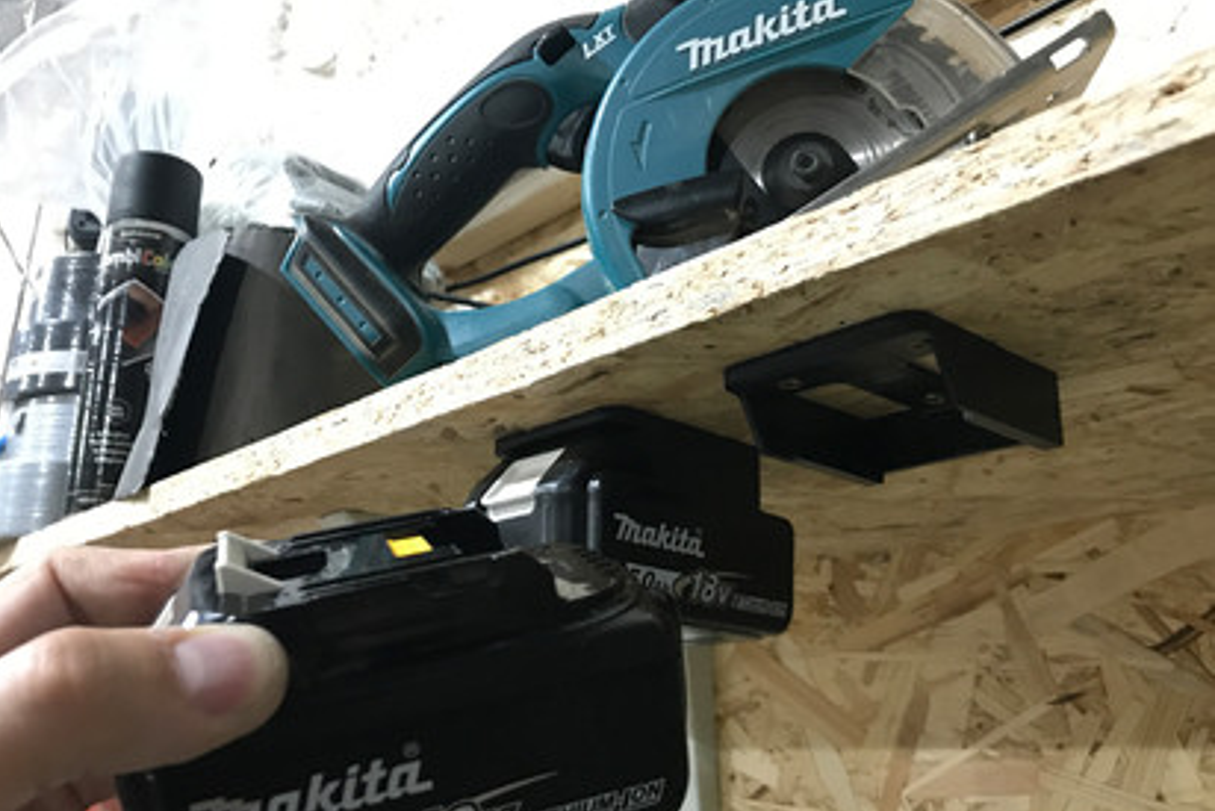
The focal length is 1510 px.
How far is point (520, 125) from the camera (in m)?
0.577
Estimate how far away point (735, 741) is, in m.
0.624
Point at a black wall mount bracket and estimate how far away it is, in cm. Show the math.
Pixel: (895, 396)
Edges: (726, 387), (1057, 396)
Span in pixels = √((1057 - 726)² + (396 - 387)²) = 331 px
Real span ≈ 9.1 cm
Depth = focal length · real span / span in pixels = 1510 · 9.1 / 331 = 41.5 cm
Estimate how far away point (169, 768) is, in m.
0.333
